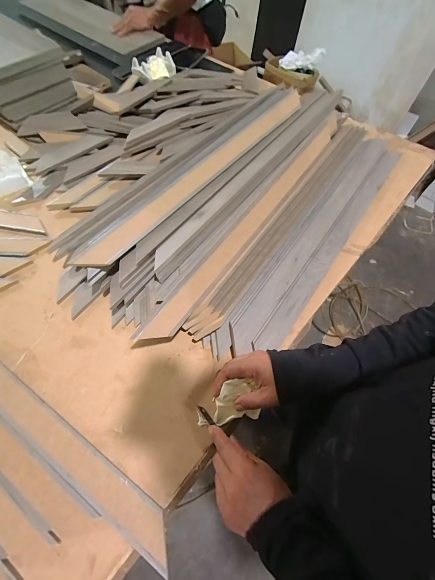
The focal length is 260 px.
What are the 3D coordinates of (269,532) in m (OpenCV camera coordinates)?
(0.054, 0.248, 0.269)

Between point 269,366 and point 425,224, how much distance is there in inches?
73.76

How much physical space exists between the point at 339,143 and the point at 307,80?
1.477 m

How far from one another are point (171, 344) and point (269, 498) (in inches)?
9.57

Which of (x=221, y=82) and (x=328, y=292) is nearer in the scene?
(x=328, y=292)

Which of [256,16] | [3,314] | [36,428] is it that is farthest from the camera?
[256,16]

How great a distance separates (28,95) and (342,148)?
75.8cm

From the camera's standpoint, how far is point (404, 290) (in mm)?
1430

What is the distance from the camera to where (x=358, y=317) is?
1337 mm

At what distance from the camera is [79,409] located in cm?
38.5

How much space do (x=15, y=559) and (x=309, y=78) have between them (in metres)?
2.282

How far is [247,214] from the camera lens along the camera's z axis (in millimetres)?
489

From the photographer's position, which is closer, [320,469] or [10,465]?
[320,469]

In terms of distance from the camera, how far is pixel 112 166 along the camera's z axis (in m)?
0.583

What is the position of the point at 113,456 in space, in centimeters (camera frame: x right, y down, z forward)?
(-14.1, 22.6, 35.7)

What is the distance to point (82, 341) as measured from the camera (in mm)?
435

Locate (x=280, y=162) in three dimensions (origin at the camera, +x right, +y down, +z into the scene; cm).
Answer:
(13.2, -26.7, 55.2)

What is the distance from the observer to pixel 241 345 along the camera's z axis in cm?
40.9

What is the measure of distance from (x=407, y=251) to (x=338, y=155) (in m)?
1.304

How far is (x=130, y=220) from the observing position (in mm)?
442

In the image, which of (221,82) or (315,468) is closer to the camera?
(315,468)

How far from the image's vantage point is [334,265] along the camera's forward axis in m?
0.511

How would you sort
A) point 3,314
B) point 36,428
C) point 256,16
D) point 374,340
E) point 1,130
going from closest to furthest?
point 374,340, point 36,428, point 3,314, point 1,130, point 256,16
